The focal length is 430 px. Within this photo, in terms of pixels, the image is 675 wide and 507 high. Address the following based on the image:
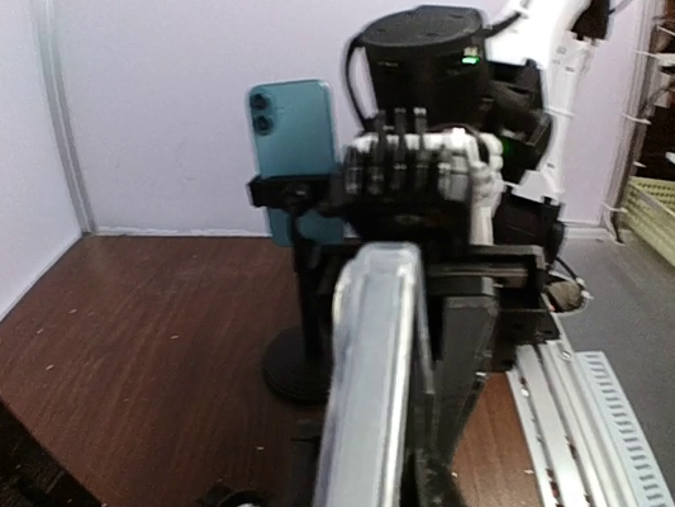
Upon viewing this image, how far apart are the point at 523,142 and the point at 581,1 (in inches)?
7.95

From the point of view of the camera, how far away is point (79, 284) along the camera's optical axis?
1.935 feet

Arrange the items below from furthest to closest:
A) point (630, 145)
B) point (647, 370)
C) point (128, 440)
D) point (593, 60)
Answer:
point (630, 145) > point (593, 60) > point (647, 370) > point (128, 440)

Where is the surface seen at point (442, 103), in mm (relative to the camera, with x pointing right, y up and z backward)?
(47, 68, -181)

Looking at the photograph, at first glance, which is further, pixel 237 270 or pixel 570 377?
pixel 237 270

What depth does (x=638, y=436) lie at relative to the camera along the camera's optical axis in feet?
1.05

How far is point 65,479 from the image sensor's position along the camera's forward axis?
18.0 centimetres

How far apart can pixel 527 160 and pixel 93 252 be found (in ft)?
2.30

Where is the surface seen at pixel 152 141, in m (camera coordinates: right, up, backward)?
(-0.332, 0.197, -0.698)

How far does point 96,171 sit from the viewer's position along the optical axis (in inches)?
28.97

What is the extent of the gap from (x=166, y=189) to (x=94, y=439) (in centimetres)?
49.6

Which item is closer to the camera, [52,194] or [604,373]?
[604,373]

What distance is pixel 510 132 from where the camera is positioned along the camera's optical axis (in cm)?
23.6

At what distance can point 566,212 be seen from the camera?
26.88 inches

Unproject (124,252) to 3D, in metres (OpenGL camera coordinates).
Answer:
(-0.363, 0.001, -0.668)

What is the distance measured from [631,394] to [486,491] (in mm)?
206

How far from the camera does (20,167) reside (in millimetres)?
587

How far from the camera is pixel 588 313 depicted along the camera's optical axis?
488mm

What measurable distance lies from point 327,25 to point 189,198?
388 millimetres

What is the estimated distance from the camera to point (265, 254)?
64.8cm

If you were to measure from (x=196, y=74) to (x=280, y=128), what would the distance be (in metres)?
0.40

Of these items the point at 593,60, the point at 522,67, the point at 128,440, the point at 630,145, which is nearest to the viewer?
the point at 522,67

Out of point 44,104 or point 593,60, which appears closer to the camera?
point 593,60
